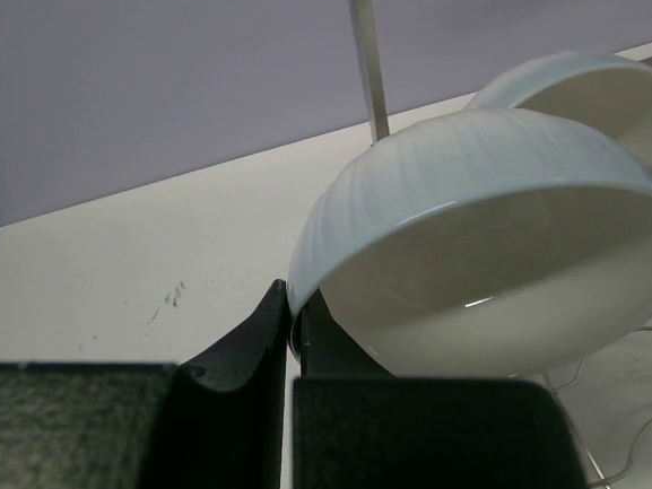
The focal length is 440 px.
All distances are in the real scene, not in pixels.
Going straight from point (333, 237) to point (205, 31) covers 34 cm.
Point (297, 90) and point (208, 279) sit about 20 cm from each other.
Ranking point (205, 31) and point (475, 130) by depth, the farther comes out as point (205, 31).
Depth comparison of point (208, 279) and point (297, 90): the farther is point (297, 90).
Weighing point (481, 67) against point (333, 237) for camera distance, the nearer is point (333, 237).
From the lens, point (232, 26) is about 38 cm away.
